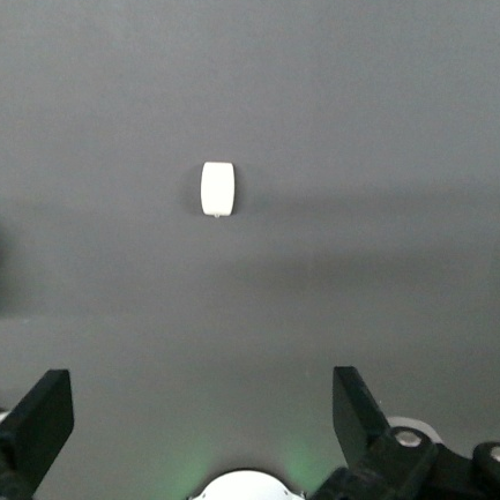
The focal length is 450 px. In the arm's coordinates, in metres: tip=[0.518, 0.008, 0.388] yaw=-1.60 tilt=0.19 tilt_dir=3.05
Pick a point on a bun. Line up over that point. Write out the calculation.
Bun: pixel (217, 188)
Spot straight below the gripper: (226, 195)
Offset right in the picture ≈ -0.010 m
Offset up in the picture ≈ 0.009 m
Picture right, in the arm's axes = (cos(yaw), sin(yaw)) = (cos(-1.60), sin(-1.60)) = (-0.029, -1.000)
Picture up, in the arm's axes = (-sin(yaw), cos(yaw)) = (1.000, -0.029)
Move = offset right × picture right + offset up × picture up = -0.010 × (-0.029, -1.000) + 0.009 × (1.000, -0.029) = (0.009, 0.010) m
New position = tip + move = (0.518, 0.008) + (0.009, 0.010) = (0.527, 0.018) m
Length of the move = √(0.009² + 0.010²) = 0.013 m
Lined up before the move (within 0.02 m)? 0.013 < 0.02, so yes
